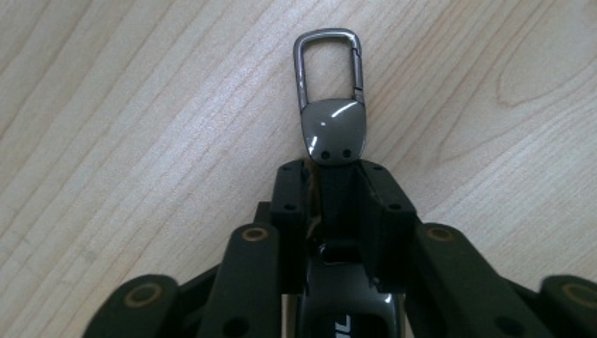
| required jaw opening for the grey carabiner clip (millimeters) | 21 |
